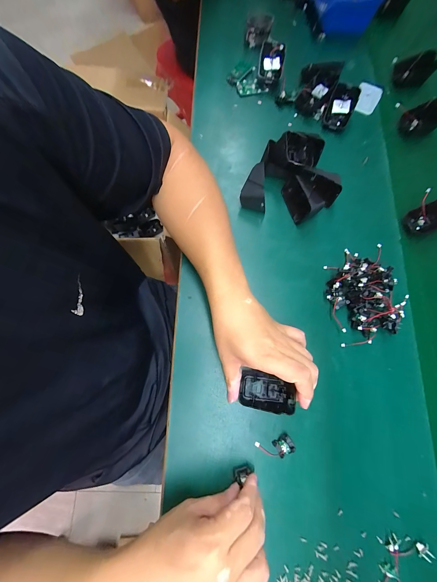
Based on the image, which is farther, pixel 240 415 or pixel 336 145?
pixel 336 145

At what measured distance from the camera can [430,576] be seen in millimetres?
279

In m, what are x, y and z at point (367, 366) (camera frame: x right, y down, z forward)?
(0.209, 0.105, 0.344)

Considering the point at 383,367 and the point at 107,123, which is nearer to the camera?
the point at 107,123

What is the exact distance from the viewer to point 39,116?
18.8cm

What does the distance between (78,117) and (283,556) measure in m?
0.51

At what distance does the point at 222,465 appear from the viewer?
1.026 feet

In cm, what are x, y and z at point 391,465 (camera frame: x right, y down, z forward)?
(21.9, 22.3, 31.3)

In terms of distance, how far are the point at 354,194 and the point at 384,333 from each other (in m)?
0.25

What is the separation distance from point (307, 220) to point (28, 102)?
1.194 ft

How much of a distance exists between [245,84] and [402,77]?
0.30 m

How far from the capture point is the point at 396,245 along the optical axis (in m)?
0.39

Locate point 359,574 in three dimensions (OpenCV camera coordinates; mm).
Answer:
(163, 327, 284)

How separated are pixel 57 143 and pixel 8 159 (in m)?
0.04

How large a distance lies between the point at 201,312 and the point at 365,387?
24.8 cm

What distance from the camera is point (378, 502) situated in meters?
0.30

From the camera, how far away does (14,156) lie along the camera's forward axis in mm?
182

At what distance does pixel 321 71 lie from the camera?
427 millimetres

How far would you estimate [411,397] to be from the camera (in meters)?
0.33

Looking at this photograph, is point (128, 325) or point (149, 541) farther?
point (128, 325)

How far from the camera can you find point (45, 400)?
235 mm

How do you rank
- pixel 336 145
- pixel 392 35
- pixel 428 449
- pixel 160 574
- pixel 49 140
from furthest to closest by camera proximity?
1. pixel 392 35
2. pixel 336 145
3. pixel 428 449
4. pixel 160 574
5. pixel 49 140

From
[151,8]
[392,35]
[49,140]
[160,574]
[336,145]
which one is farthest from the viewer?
[151,8]
